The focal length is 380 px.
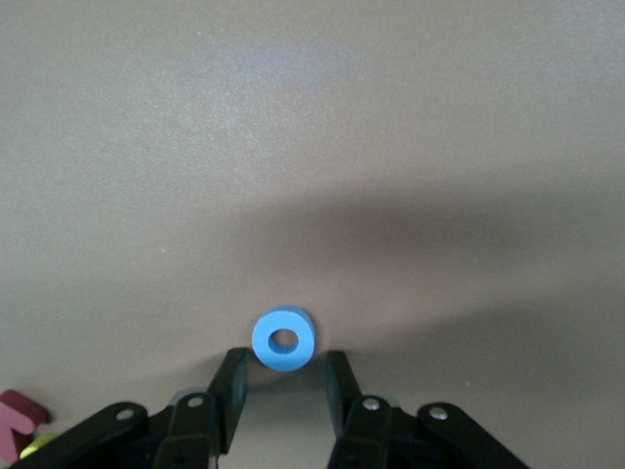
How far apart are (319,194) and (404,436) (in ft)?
0.282

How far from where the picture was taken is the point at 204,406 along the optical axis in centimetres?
11.3

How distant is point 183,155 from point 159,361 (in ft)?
0.284

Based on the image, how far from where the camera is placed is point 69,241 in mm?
154

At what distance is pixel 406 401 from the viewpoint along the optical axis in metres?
0.158

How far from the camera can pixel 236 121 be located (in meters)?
0.143

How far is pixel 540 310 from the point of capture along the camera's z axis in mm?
149

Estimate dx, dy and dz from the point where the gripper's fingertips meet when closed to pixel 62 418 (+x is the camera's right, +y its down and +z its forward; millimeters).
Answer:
(-101, 21, 2)

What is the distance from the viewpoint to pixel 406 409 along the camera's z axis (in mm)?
158

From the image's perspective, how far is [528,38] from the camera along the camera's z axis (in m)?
0.134

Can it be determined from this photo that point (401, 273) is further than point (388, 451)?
Yes

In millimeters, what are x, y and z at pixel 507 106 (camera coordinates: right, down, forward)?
(71, -48, 138)

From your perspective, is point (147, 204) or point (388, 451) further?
point (147, 204)

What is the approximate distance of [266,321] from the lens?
14.7 centimetres

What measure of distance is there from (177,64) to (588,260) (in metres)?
0.174

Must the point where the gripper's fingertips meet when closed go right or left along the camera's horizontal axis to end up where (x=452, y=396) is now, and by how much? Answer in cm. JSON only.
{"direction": "right", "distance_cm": 6.8}

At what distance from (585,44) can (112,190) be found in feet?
0.605

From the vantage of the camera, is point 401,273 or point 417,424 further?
point 401,273

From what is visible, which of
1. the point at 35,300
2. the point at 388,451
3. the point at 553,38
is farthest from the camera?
the point at 35,300

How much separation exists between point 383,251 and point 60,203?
13.1cm

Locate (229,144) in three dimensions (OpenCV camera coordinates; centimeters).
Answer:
(-3.3, -3.5, 14.5)

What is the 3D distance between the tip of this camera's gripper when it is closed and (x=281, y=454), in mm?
36

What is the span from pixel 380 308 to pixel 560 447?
0.097m

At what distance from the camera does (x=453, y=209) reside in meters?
0.145

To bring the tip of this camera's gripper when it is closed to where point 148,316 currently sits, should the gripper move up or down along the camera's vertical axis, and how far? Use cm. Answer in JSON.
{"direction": "up", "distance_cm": 2.6}

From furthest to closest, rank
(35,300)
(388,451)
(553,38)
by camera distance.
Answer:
(35,300) → (553,38) → (388,451)

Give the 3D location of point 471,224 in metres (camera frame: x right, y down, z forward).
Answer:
(0.060, -0.005, 0.145)
